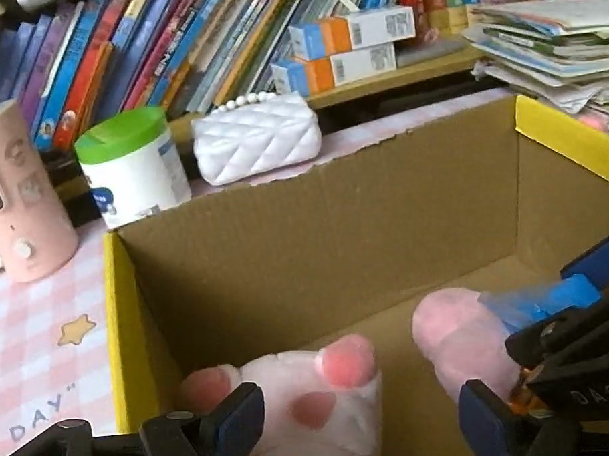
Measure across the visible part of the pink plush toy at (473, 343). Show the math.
Real size: about 3.6 cm
Edges: (435, 367), (503, 326)
Apparent size = sqrt((503 - 435)^2 + (367 - 326)^2) = 79 px
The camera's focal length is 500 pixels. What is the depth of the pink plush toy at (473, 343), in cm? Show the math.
Depth = focal length * real size / apparent size = 500 * 3.6 / 79 = 22.8 cm
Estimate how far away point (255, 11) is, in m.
0.531
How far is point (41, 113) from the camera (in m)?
0.471
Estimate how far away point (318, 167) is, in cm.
24.5
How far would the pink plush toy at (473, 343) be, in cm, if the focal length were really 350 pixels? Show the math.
Depth = focal length * real size / apparent size = 350 * 3.6 / 79 = 15.9 cm
